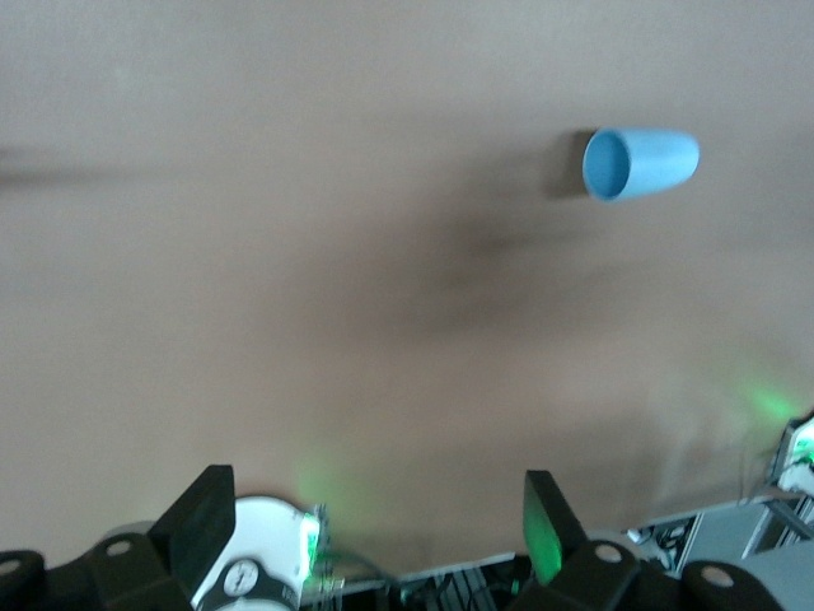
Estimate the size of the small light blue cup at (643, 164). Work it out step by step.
Physical span: about 12.6 cm
Opposite edges: (583, 164), (697, 164)
Span in the image = 697 - 583 = 114 px
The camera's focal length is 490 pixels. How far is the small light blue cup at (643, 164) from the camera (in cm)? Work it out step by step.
Depth = focal length * physical span / span in the image = 490 * 12.6 / 114 = 54.2 cm
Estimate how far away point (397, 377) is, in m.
0.643
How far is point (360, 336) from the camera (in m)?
0.604
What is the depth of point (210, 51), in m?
0.438
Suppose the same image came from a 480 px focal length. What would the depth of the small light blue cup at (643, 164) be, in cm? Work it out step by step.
Depth = focal length * physical span / span in the image = 480 * 12.6 / 114 = 53.1 cm
